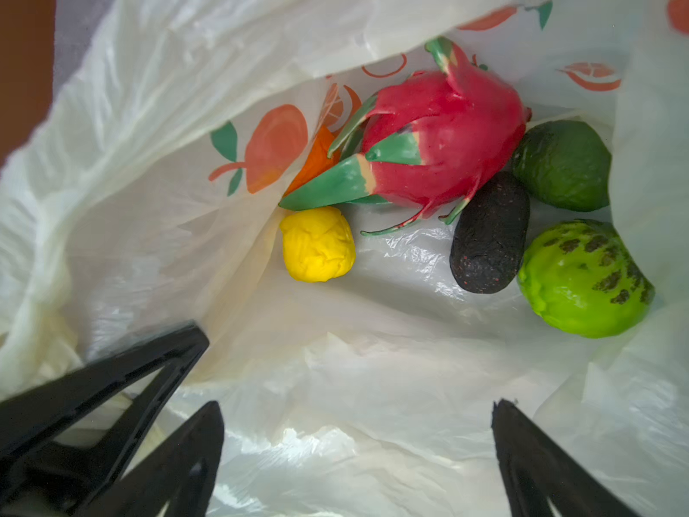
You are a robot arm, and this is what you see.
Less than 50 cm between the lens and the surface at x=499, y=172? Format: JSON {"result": true}
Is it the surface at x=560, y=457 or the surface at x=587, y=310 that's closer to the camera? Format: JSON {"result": "surface at x=560, y=457"}
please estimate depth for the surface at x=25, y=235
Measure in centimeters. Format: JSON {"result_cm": 7.9}
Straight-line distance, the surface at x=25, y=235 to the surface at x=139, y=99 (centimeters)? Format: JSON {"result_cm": 4.7}
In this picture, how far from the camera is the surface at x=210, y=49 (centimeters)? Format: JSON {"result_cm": 6.7}
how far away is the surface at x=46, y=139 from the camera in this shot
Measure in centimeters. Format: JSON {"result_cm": 6.9}
